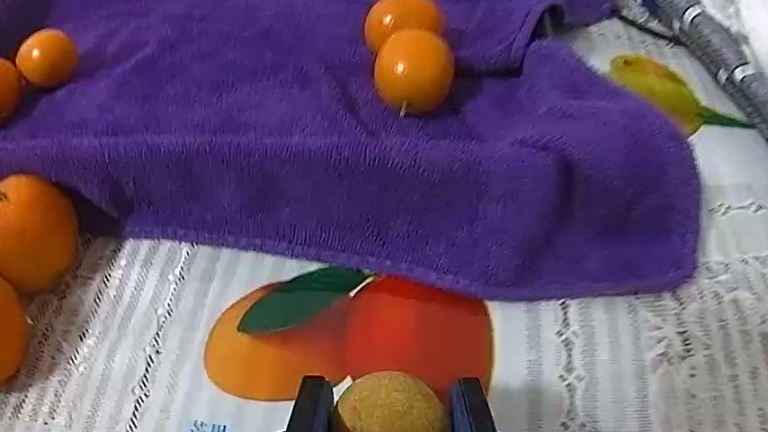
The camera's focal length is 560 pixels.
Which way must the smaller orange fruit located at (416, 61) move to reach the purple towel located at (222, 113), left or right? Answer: Left.
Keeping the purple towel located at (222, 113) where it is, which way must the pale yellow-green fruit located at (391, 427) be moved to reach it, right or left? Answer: Left.
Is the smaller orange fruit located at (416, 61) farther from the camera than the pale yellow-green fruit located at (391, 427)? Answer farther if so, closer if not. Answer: Farther.
